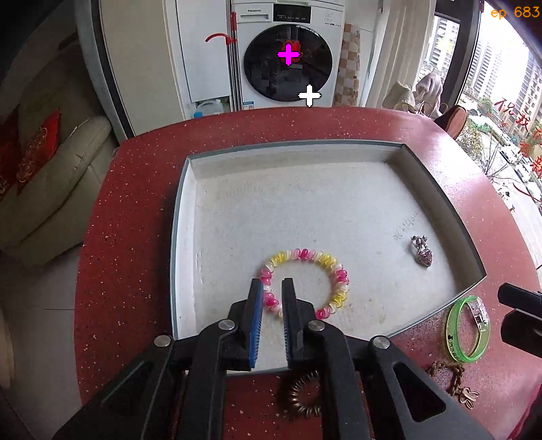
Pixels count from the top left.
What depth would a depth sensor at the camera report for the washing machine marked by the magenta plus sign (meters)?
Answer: 0.802 meters.
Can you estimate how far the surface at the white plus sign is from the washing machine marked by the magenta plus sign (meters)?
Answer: 0.303 meters.
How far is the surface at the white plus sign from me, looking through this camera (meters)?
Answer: 1.046 meters.
